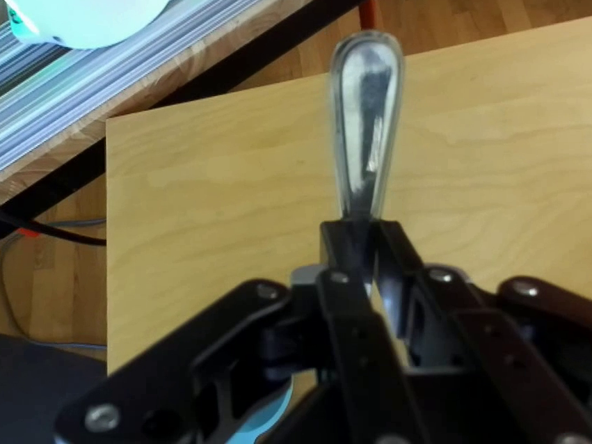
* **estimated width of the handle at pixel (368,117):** 2.0cm.
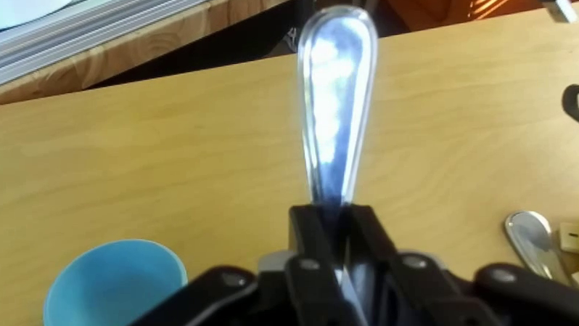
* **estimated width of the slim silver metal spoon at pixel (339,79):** 2.0cm.
